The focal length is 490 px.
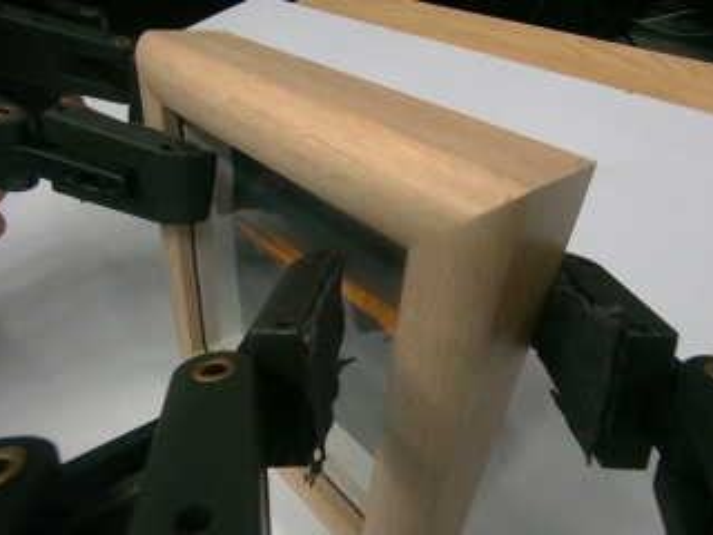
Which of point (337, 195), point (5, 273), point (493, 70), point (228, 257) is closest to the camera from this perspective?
point (337, 195)

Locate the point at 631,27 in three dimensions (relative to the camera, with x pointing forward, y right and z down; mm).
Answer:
(1505, 898, -782)

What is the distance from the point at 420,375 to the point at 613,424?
2.9 centimetres

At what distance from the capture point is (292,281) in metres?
0.081

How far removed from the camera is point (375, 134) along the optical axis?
0.073 metres

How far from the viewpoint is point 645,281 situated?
19.0cm

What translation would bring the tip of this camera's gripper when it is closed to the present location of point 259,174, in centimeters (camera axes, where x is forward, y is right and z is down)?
(1.2, -4.1, -3.0)

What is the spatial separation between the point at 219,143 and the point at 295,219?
35 mm

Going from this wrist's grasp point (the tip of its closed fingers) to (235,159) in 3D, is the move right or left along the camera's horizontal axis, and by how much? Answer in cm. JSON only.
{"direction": "left", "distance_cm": 4.8}

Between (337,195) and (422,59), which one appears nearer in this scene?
(337,195)

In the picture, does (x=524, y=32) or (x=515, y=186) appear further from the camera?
(x=524, y=32)

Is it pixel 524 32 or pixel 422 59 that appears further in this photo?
pixel 524 32

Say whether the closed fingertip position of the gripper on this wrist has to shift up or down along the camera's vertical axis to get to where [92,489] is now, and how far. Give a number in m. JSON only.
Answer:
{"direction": "down", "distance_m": 0.021}

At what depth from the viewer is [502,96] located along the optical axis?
0.988 feet

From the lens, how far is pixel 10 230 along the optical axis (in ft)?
0.975

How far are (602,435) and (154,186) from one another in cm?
11.5

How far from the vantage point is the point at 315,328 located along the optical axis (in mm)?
73

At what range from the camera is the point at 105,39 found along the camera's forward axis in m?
0.161

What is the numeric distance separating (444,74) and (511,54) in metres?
0.085

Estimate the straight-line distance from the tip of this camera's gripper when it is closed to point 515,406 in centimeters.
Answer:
7.9

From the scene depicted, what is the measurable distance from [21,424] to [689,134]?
341 millimetres

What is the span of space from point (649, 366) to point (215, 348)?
137 millimetres

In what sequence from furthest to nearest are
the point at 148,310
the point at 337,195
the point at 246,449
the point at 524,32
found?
1. the point at 524,32
2. the point at 148,310
3. the point at 337,195
4. the point at 246,449

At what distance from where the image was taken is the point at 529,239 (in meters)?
0.064

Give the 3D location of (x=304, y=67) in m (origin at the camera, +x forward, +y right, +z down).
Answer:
(0.104, -0.011, -0.042)

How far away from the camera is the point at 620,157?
9.57 inches

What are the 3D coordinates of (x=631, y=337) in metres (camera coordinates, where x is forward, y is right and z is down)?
(0.063, 0.037, 0.010)
